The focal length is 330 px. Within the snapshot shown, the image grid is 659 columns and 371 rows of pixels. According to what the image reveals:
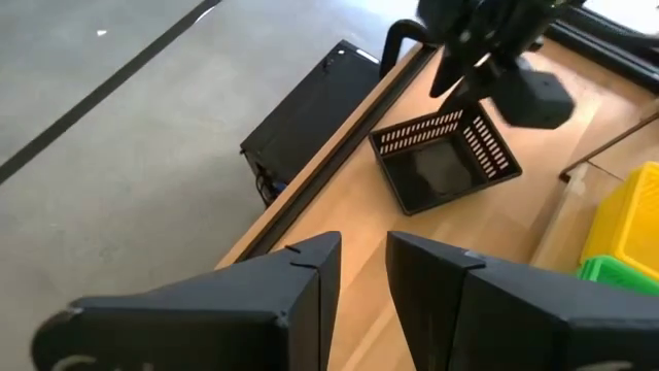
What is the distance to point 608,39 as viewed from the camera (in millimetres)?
565

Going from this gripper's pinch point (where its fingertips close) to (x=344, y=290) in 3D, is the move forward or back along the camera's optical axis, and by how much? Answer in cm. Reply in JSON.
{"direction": "forward", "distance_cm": 30.0}

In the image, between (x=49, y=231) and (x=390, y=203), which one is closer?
(x=390, y=203)

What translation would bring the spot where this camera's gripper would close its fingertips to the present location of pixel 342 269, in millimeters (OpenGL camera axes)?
(2, -83, -309)

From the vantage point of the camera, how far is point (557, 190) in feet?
1.56

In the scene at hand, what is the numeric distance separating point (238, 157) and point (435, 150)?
3.616 ft

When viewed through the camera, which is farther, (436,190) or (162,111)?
(162,111)

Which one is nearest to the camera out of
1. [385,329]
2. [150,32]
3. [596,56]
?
[385,329]

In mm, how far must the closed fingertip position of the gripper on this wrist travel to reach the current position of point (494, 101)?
256

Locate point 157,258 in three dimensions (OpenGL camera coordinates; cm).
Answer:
(-66.1, -26.3, -124.9)

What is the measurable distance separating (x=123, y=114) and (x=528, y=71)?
167.6cm

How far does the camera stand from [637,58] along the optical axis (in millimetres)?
551

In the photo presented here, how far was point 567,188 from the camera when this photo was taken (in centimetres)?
46.2

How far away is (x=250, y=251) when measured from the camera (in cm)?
42.3

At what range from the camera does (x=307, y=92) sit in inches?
35.33

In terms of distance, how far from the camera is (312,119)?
0.86m

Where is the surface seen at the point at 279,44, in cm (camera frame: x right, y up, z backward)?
(-27.5, 74.7, -173.2)

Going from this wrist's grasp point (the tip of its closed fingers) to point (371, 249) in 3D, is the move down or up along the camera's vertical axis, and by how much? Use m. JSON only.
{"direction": "down", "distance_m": 0.060}

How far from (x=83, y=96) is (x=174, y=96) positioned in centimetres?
42.1

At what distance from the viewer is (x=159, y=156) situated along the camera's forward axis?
4.687 feet

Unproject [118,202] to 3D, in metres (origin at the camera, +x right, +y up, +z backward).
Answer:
(-0.862, -0.057, -1.335)

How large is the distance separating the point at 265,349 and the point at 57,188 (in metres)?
1.72

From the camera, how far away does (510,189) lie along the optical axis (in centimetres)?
47.4

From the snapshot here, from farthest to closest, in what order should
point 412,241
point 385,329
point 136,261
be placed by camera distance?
point 136,261
point 385,329
point 412,241

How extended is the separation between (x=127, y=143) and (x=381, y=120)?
1352mm

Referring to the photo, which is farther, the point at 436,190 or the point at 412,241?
the point at 436,190

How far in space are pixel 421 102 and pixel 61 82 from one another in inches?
71.52
